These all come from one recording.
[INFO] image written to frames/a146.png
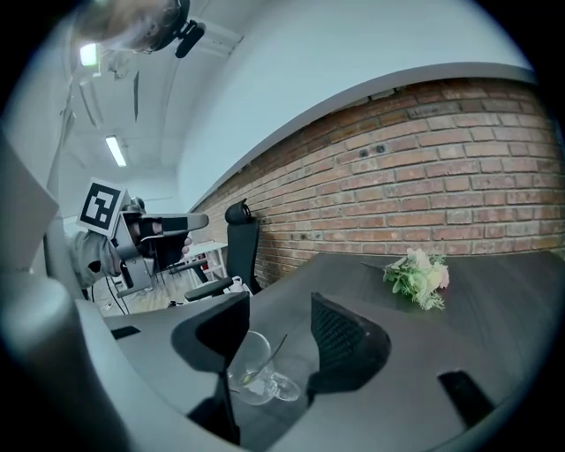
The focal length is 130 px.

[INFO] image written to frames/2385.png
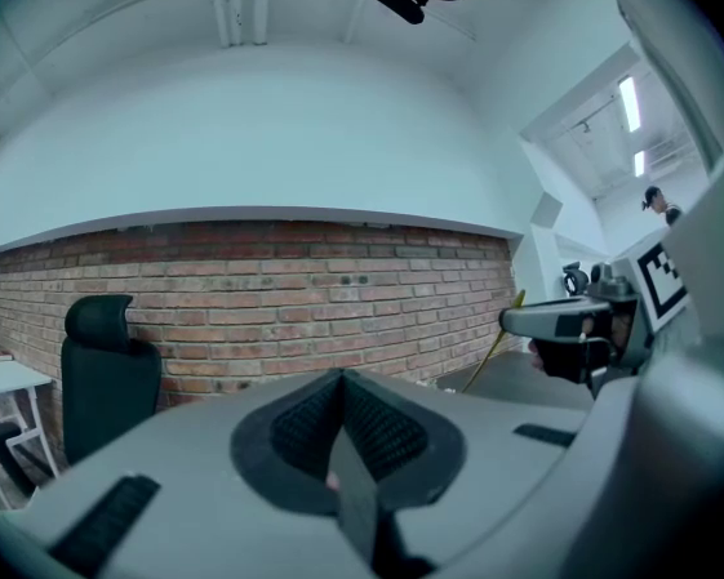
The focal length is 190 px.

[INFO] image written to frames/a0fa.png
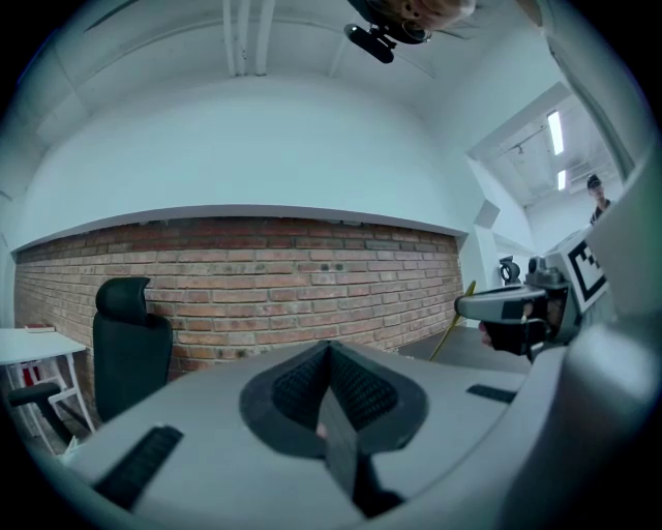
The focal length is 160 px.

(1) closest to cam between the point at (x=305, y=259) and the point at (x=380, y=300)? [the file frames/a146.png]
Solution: The point at (x=380, y=300).
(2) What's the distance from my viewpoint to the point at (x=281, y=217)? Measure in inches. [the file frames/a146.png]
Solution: About 33.9 inches.
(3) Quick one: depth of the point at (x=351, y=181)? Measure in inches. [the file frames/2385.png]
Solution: About 24.9 inches.
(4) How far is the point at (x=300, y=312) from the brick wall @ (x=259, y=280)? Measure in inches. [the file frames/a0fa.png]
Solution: About 8.7 inches.
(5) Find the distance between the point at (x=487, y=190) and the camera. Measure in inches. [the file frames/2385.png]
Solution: About 36.0 inches.
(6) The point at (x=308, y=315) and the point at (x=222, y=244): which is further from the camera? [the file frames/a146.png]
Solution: The point at (x=222, y=244).
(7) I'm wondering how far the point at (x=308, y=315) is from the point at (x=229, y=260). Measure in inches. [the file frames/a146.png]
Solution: About 36.1 inches.
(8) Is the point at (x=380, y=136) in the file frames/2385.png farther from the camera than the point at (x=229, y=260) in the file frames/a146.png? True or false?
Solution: False.
